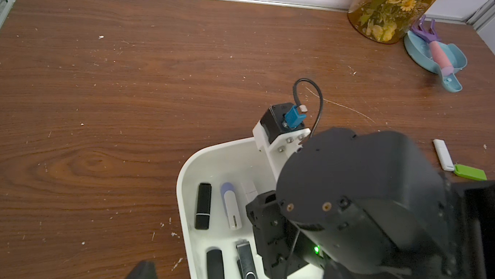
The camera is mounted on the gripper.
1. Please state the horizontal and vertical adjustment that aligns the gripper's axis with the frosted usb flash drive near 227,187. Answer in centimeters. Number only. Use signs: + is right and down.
[-1.8, 13.9]
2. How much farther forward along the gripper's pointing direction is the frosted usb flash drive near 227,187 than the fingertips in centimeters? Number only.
20.1
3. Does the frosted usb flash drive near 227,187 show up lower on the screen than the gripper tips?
no
